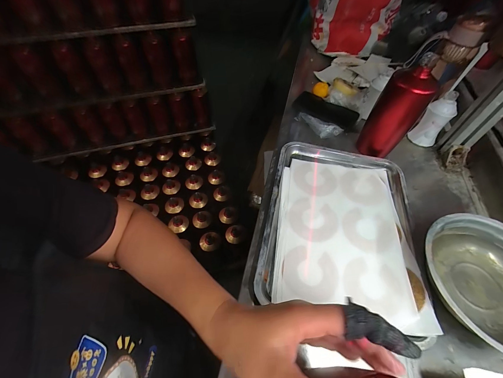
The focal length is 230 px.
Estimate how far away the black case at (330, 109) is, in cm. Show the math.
Opposite edges: (296, 99), (356, 122)
Actual span ≈ 17.0 cm
Span in pixels = √((356 − 296)² + (122 − 99)²) = 64 px
Depth = focal length × actual span / span in pixels = 230 × 17.0 / 64 = 61.1 cm
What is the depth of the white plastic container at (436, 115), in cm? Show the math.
Opposite edges: (457, 91), (415, 144)
Actual span ≈ 15.5 cm
Span in pixels = √((457 − 415)² + (144 − 91)²) = 68 px
Depth = focal length × actual span / span in pixels = 230 × 15.5 / 68 = 52.4 cm
